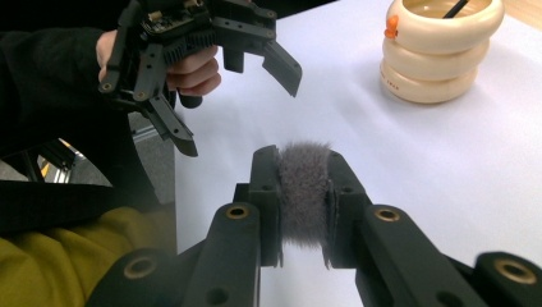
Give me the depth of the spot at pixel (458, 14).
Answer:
Approximately 11.5 in.
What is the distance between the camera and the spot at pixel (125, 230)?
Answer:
About 14.6 in from the camera.
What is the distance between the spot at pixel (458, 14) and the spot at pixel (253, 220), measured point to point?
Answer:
Approximately 13.6 in.
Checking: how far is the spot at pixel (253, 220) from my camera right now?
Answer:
The depth is 2.6 in.
